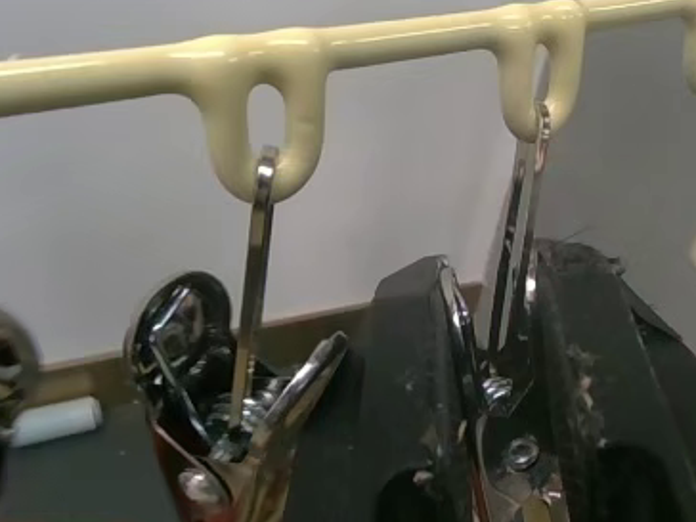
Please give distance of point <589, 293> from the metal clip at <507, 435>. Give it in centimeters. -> approximately 2.3 cm
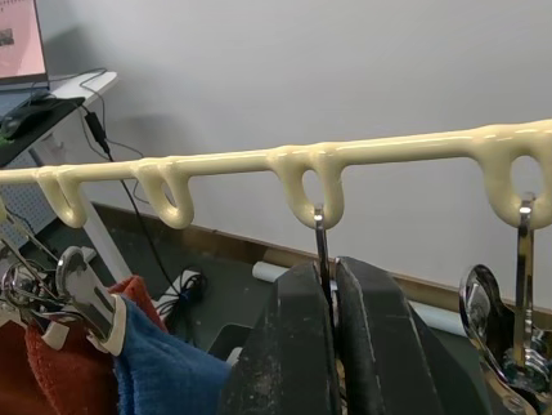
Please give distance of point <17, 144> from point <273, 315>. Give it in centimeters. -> approximately 103.3 cm
